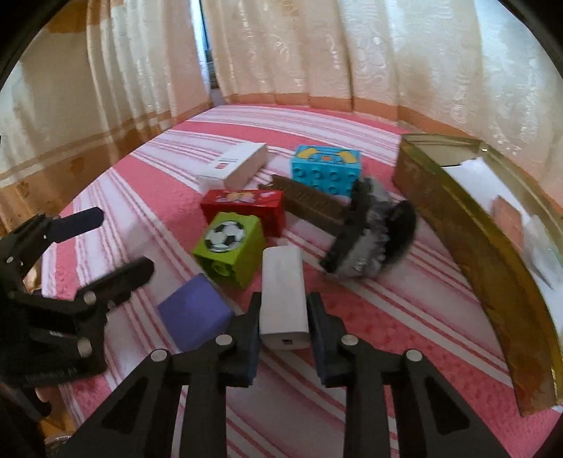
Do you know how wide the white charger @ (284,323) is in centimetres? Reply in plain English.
It's about 2.1 centimeters across.

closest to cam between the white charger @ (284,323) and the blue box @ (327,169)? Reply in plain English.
Closer: the white charger

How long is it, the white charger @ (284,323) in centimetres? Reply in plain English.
I make the white charger @ (284,323) about 5.4 centimeters.

